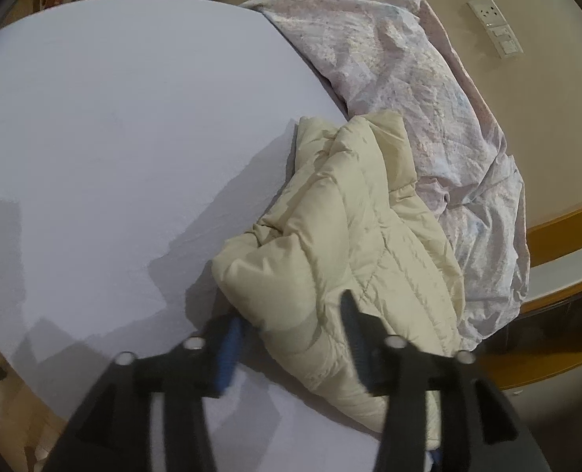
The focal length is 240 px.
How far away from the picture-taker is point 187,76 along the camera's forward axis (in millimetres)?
161

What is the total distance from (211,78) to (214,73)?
10mm

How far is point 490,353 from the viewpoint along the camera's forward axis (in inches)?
46.73

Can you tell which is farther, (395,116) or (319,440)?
(395,116)

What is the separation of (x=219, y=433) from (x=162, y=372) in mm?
89

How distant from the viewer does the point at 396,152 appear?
0.23m

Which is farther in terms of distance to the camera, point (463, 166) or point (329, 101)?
point (463, 166)

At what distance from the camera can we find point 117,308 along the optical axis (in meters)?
0.09

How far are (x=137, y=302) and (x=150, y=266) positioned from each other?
0.02 m

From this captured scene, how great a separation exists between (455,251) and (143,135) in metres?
0.61

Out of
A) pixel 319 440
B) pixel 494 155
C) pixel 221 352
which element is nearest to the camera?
pixel 221 352

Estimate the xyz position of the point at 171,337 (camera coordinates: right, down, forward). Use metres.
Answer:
(-0.065, 0.055, 0.111)

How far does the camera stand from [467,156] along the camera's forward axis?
412 mm

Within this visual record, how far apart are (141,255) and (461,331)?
81.9cm

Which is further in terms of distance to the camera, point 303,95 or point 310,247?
point 303,95

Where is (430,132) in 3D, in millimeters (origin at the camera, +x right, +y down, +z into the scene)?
(265, -199, 379)

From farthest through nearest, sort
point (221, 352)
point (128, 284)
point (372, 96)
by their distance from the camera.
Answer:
point (372, 96), point (128, 284), point (221, 352)

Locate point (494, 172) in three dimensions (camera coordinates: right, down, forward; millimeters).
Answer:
(495, -158, 423)

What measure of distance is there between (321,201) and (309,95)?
0.28 m

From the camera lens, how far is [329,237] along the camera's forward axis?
0.12 m

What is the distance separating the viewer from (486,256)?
19.07 inches

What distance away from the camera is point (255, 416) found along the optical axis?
13.0 cm

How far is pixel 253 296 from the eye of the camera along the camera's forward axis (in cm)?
9.4
